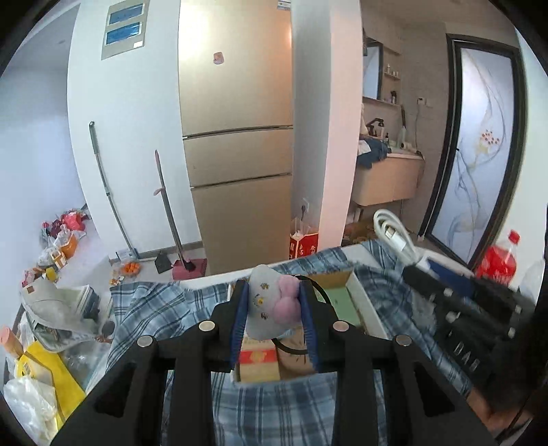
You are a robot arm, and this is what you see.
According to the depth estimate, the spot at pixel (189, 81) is 67.6 centimetres from the camera.
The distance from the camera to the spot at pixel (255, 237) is 121.7 centimetres.
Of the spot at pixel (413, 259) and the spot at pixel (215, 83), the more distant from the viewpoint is the spot at pixel (215, 83).
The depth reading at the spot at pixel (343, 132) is 111.6 centimetres.
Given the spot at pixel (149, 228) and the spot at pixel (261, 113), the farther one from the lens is the spot at pixel (149, 228).
